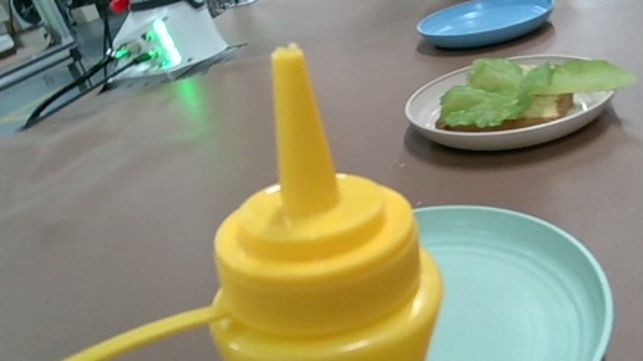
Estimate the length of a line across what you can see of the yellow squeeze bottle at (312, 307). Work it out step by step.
Physical size ≈ 3.4 cm
Edge pixels: (221, 288), (430, 332)
Apparent size = √((430 − 221)² + (332 − 288)²) = 214 px
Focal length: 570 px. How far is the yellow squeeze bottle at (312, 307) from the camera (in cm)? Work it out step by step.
Distance from the camera = focal length × physical size ÷ apparent size = 570 × 3.4 ÷ 214 = 9.1 cm
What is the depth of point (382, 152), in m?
0.55
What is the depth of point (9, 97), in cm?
163.1
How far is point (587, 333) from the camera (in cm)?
27.5
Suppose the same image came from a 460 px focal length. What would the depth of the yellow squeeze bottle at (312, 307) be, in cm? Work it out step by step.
Distance from the camera = focal length × physical size ÷ apparent size = 460 × 3.4 ÷ 214 = 7.3 cm
